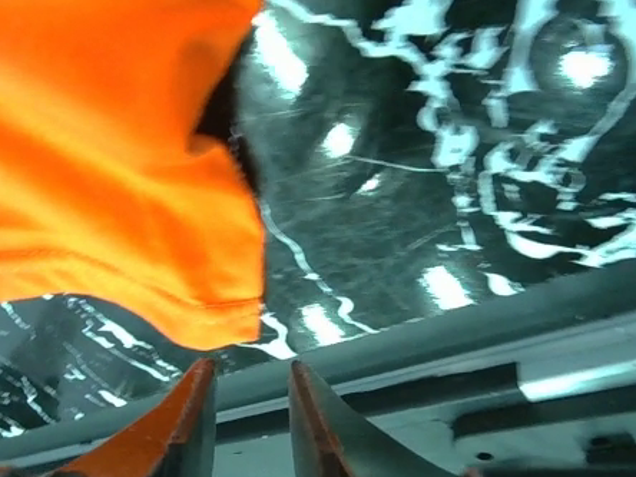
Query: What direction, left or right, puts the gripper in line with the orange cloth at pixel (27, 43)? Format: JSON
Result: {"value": "left"}
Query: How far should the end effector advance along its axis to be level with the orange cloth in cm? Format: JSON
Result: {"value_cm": 5.0}
